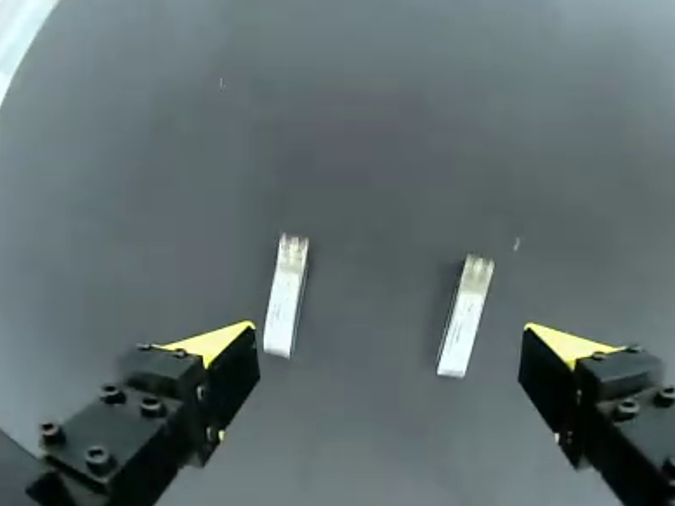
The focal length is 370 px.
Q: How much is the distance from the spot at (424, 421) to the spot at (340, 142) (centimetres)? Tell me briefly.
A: Best guess: 14.9 centimeters.
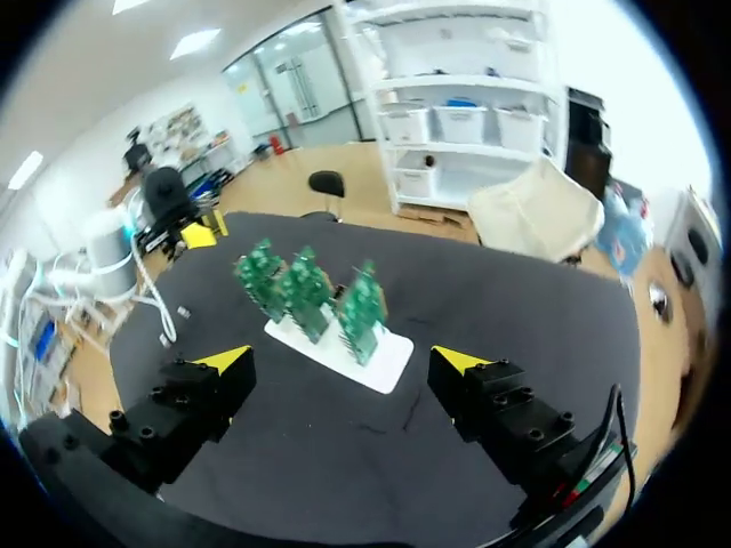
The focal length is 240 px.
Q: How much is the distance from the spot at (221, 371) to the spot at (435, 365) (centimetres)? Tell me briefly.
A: Best guess: 9.2 centimeters.
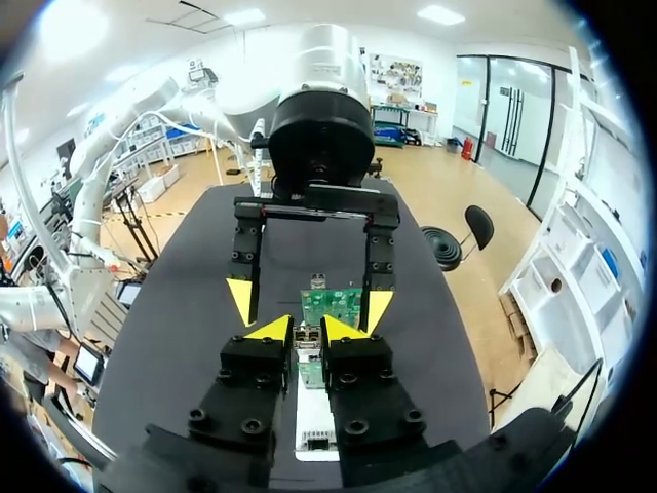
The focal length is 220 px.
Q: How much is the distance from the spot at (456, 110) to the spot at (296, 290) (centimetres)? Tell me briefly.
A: Best guess: 484.0 centimeters.
